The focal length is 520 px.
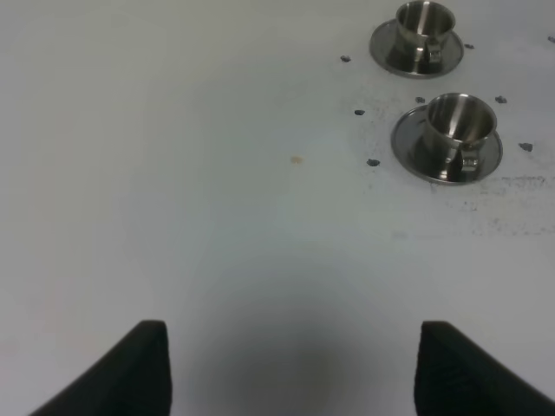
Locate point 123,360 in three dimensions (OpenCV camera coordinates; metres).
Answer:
(-0.029, 0.028, 0.098)

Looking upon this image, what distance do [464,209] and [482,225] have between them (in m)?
0.020

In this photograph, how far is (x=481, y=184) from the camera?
45.5 centimetres

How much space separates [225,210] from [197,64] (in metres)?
0.184

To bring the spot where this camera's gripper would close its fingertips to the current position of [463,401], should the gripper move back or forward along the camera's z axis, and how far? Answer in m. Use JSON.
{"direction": "back", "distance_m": 0.027}

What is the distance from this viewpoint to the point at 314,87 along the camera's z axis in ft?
1.713

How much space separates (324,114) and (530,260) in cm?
21.9

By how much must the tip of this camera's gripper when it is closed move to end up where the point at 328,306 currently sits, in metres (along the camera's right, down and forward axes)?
(0.031, 0.041, 0.267)

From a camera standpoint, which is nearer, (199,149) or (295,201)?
(295,201)

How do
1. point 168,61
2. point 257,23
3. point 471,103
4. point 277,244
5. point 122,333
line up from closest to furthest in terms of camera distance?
point 122,333 < point 277,244 < point 471,103 < point 168,61 < point 257,23

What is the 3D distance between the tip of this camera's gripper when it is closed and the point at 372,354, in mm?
264

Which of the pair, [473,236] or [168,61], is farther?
[168,61]

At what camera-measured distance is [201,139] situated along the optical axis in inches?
18.98

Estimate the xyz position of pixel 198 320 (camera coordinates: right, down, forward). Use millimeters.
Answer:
(-61, 79, 384)

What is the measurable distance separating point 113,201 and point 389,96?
27.8 centimetres

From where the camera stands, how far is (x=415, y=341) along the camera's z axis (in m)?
0.377

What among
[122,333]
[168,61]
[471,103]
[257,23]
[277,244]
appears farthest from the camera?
[257,23]

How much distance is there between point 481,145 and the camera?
438 mm

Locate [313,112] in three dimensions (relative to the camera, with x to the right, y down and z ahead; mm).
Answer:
(30, -95, 504)

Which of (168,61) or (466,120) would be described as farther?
(168,61)

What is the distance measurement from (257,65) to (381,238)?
0.763 ft

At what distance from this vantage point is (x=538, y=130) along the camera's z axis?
49.1 cm

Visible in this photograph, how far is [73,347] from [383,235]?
0.811 feet

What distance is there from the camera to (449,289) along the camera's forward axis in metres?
0.399

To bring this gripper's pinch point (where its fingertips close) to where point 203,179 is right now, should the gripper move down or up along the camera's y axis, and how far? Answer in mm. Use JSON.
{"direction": "up", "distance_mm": 58}

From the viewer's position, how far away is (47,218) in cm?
43.2

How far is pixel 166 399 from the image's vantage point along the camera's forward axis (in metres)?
0.119
